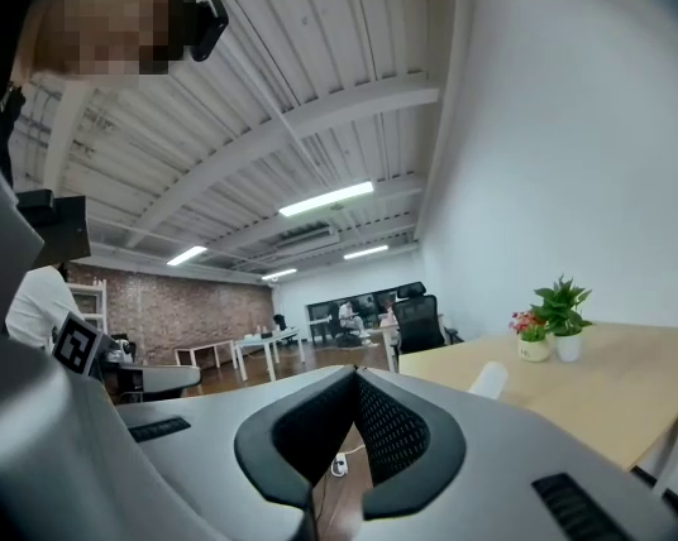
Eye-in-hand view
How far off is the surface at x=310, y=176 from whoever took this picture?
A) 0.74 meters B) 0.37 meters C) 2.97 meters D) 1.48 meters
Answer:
C
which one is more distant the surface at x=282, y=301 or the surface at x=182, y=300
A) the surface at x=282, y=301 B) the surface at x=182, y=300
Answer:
A
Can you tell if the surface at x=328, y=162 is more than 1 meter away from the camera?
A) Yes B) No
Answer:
A
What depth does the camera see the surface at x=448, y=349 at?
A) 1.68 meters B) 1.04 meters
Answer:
B
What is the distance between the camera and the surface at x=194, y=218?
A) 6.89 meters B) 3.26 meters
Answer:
B
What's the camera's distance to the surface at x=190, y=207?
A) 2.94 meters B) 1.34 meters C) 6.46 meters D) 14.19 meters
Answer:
A
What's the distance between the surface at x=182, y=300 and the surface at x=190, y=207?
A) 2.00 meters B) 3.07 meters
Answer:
B
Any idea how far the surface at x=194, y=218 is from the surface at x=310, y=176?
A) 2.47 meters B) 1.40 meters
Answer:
A
